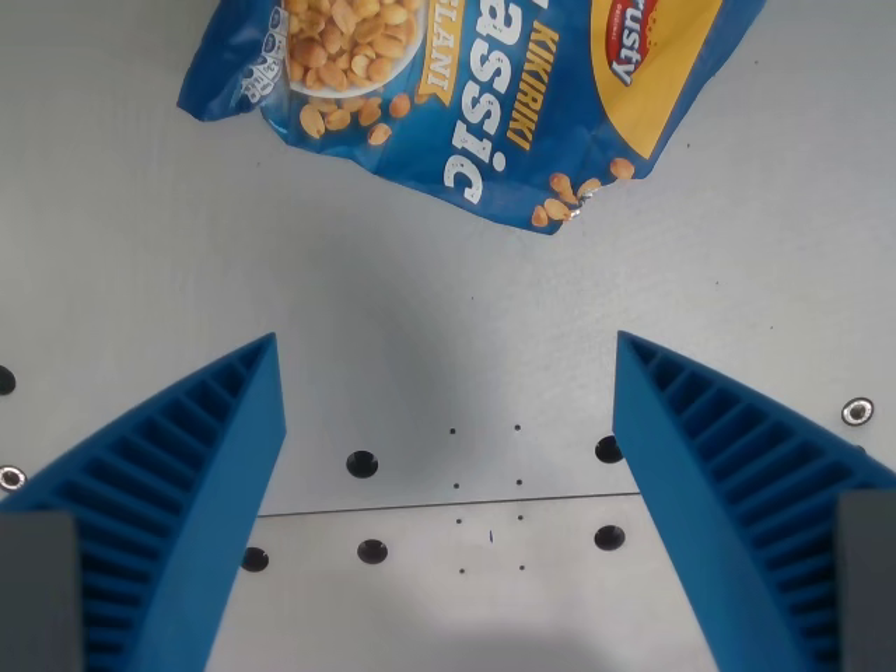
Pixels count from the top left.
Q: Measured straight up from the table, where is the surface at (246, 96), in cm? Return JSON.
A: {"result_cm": 3.0}
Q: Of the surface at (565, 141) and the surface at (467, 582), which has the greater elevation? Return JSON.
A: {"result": "surface at (565, 141)"}
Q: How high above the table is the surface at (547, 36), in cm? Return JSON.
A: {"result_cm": 2.0}
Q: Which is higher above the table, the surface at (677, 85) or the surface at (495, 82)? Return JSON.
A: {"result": "surface at (677, 85)"}
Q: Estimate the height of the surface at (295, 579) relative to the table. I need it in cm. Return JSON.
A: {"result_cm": 0.0}
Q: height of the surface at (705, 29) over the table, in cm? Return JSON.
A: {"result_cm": 3.6}
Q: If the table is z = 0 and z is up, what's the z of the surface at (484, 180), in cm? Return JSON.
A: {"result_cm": 2.2}
